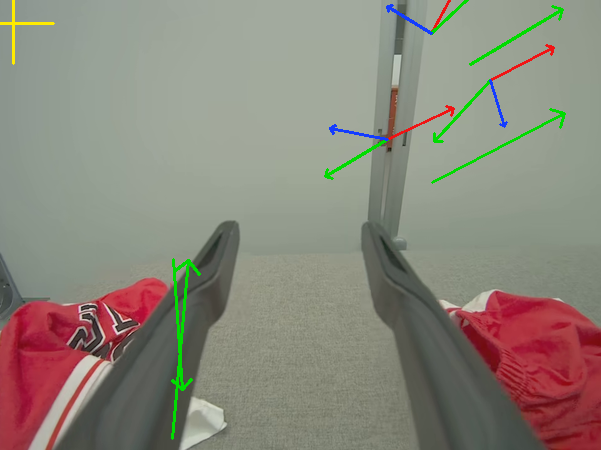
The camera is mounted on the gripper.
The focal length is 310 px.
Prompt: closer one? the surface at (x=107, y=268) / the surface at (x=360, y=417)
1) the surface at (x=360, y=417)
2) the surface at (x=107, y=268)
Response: 1) the surface at (x=360, y=417)

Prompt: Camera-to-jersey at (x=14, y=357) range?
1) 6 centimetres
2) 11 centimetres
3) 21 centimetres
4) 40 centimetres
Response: 3) 21 centimetres

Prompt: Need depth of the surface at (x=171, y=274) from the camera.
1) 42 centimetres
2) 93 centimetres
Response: 1) 42 centimetres

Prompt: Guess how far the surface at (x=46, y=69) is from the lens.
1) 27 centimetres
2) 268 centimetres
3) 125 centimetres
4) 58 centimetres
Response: 4) 58 centimetres

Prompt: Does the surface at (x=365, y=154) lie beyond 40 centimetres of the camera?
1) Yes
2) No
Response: 1) Yes

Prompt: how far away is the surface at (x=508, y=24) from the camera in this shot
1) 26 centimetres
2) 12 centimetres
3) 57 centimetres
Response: 3) 57 centimetres

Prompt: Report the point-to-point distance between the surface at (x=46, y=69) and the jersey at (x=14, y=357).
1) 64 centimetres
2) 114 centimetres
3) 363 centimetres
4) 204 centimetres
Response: 1) 64 centimetres

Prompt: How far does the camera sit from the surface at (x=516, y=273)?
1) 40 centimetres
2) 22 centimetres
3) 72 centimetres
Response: 1) 40 centimetres

